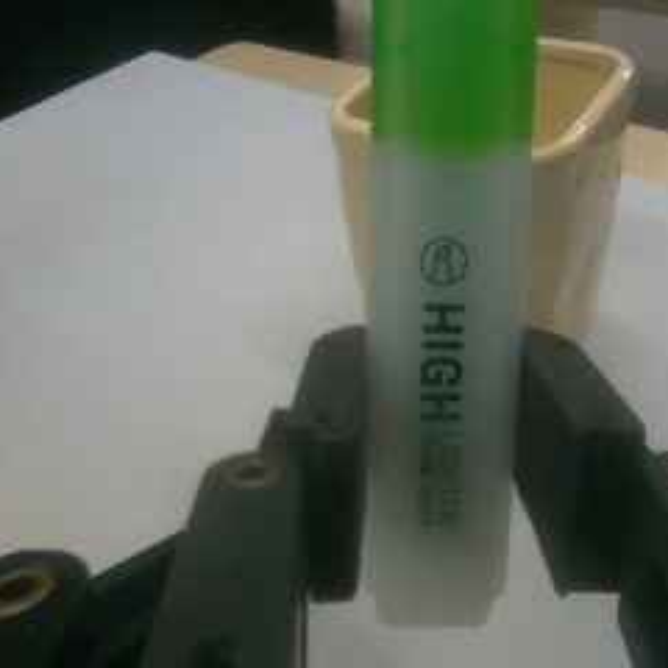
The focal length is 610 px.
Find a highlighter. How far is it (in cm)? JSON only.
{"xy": [455, 45], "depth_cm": 7.8}
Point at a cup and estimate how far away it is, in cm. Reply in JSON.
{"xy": [585, 70], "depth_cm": 21.0}
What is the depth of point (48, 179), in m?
0.41
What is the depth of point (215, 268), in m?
0.33
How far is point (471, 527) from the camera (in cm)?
9.1
